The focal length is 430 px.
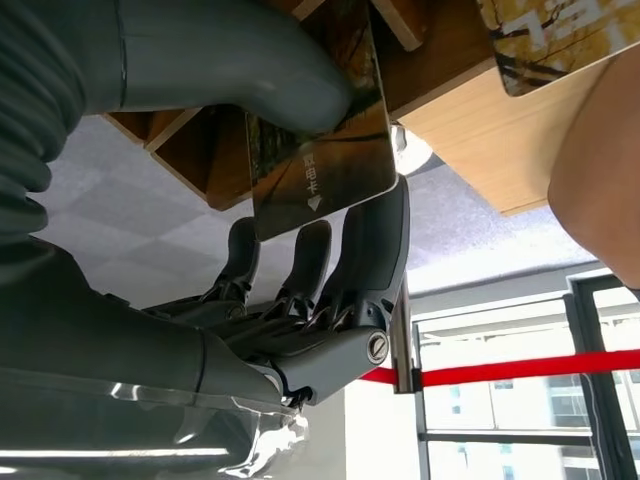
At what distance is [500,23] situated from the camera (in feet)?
0.235

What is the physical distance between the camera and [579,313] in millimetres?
2002

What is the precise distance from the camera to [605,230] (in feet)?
1.037

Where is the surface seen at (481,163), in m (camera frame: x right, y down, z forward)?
(0.126, -0.060, 0.336)

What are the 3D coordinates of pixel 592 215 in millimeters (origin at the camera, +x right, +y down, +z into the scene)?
(199, -18, 312)

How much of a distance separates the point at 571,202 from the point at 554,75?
0.289m

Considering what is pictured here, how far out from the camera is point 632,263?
0.329m

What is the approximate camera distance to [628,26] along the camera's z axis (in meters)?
0.063

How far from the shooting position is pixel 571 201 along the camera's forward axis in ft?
1.038

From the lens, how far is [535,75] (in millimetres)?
70

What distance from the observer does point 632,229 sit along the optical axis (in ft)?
1.022

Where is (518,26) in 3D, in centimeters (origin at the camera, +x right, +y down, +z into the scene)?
(3.2, -3.5, 7.0)

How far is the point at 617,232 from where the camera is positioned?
12.40 inches
